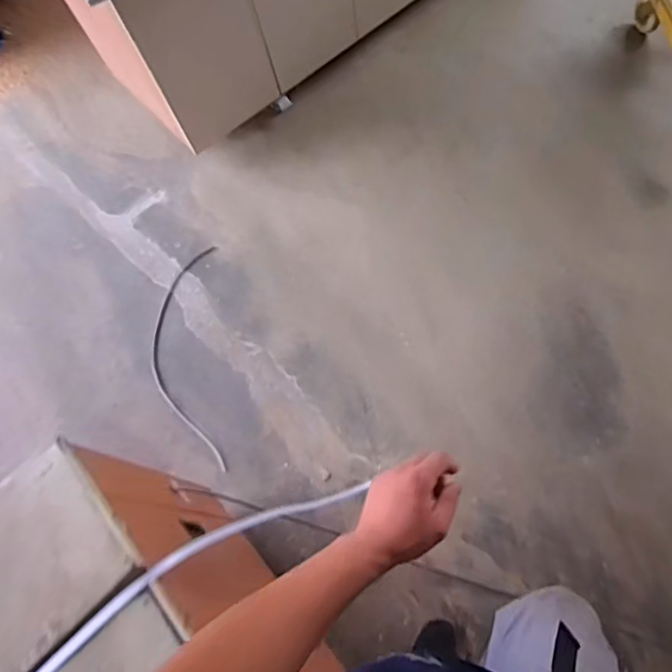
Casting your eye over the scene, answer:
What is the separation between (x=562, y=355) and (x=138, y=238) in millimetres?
1398

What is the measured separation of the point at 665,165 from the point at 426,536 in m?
1.666

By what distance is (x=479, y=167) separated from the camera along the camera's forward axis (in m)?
1.824

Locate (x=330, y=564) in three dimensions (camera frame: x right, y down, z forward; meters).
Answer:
(-0.002, 0.203, 0.534)

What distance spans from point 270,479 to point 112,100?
4.927 ft

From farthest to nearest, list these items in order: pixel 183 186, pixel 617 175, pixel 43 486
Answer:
pixel 183 186
pixel 617 175
pixel 43 486

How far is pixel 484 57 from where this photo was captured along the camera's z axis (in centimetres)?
194.0

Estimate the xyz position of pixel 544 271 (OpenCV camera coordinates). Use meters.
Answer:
(0.645, -0.199, 1.632)

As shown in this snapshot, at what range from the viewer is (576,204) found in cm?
169.9

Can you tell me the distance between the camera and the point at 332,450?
156.3 centimetres

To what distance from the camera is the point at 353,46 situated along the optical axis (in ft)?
6.434

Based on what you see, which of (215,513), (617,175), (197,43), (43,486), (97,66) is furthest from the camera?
(97,66)

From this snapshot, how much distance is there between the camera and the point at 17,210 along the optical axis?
1.980 metres

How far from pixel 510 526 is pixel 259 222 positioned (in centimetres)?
116.3

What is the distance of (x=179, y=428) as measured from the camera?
1.646 metres

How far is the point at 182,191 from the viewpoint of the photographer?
1.888 metres

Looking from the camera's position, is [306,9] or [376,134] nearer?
[306,9]

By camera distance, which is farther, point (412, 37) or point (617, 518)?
point (412, 37)

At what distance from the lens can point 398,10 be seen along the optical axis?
1958 millimetres

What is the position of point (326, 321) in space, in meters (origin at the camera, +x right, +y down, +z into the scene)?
(-0.022, -0.049, 1.676)

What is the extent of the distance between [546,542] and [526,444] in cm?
23.7

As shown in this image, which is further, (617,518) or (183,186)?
(183,186)

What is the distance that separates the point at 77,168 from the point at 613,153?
6.228 ft
